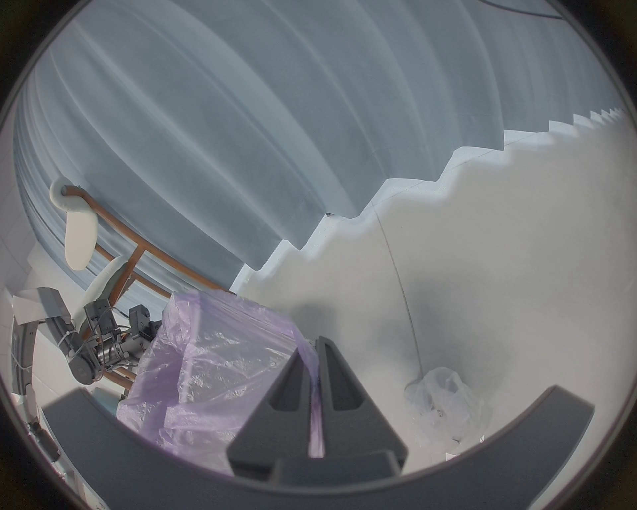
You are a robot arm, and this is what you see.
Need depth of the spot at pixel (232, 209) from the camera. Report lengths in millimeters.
About 478 mm
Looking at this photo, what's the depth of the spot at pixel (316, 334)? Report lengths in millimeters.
About 337 mm
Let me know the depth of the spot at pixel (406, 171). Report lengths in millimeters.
About 355 mm
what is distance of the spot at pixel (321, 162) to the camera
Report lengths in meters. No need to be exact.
About 0.31 m
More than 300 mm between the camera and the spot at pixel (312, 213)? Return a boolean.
True
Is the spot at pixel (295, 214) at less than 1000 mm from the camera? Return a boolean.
True
